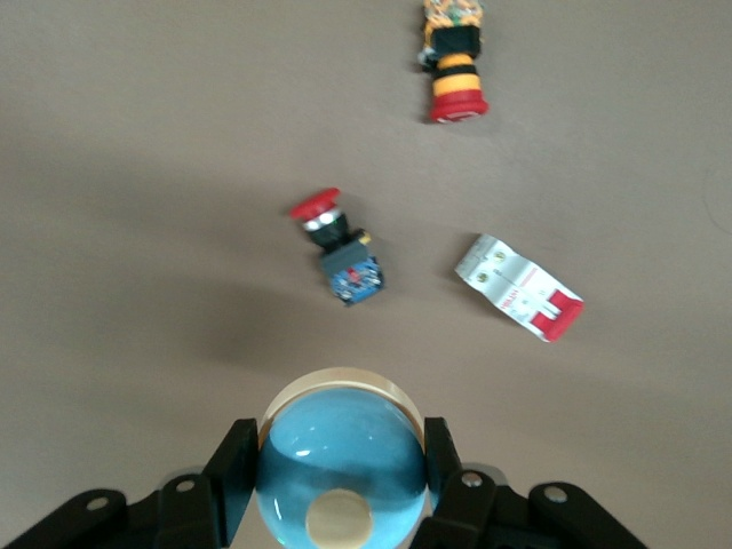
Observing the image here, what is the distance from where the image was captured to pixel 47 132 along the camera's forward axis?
0.304 m

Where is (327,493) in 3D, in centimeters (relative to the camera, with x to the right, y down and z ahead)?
(-1.2, 6.3, 12.8)

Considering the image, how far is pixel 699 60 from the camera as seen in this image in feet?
1.002

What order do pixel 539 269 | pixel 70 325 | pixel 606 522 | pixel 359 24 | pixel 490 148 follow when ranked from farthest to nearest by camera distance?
pixel 70 325
pixel 490 148
pixel 359 24
pixel 539 269
pixel 606 522

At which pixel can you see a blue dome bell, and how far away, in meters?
(340, 458), 0.134 meters

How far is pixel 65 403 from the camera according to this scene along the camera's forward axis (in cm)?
35.4

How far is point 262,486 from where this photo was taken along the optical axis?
0.143m

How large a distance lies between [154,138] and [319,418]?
256 millimetres

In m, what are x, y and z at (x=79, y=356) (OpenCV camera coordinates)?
(-0.227, 0.063, 0.344)

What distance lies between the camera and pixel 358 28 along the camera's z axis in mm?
295

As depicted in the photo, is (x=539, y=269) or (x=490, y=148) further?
(x=490, y=148)

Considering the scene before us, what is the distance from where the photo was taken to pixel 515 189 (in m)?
0.323

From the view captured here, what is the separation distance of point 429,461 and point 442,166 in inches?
9.03

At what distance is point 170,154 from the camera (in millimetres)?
311

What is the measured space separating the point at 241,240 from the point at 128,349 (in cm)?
12.7

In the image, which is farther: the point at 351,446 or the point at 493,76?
the point at 493,76

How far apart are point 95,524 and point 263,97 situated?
0.273 metres

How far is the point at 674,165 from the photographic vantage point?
0.322 m
